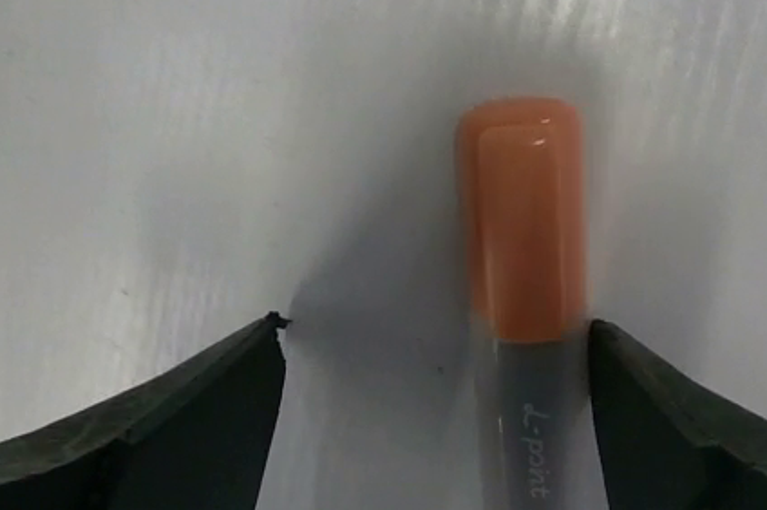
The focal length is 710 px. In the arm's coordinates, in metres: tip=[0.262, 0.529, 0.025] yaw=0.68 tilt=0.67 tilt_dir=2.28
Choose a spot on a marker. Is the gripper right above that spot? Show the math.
Marker: at (520, 143)
Where the gripper would land: (433, 333)
Error right in the picture ≈ 0.018 m
Error up in the picture ≈ 0.041 m
Picture right, in the arm's axes = (cos(yaw), sin(yaw)) = (cos(0.68), sin(0.68)) = (0.778, 0.629)
Picture up, in the arm's axes = (-sin(yaw), cos(yaw)) = (-0.629, 0.778)
Move = error right × picture right + error up × picture up = 0.018 × (0.778, 0.629) + 0.041 × (-0.629, 0.778) = (-0.012, 0.043) m
New position = tip + move = (0.262, 0.529) + (-0.012, 0.043) = (0.250, 0.572) m
Length of the move = √((-0.012)² + 0.043²) = 0.045 m
Lined up (within 0.02 m)? 0.045 ≥ 0.02, so no
